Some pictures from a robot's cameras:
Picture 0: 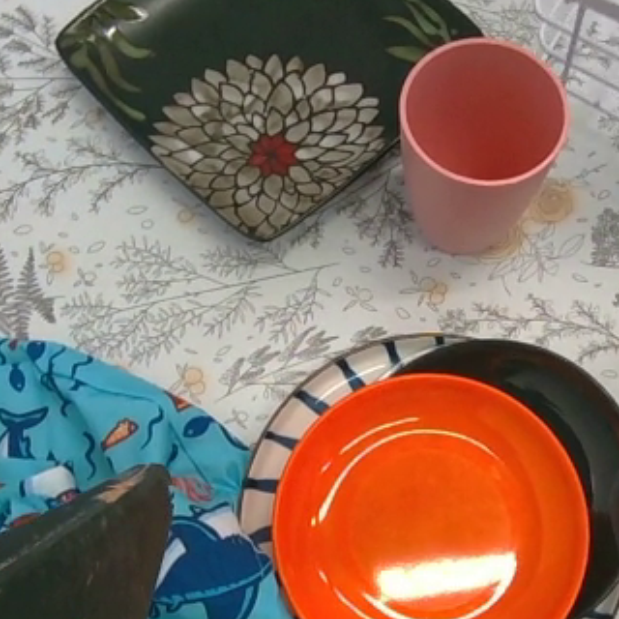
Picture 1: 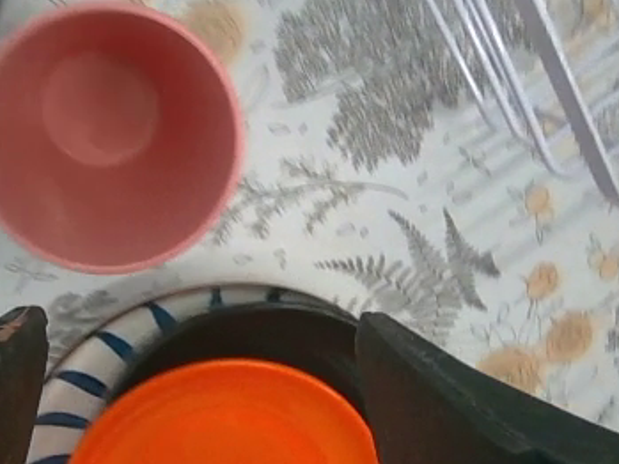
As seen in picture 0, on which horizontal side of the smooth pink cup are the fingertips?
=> left
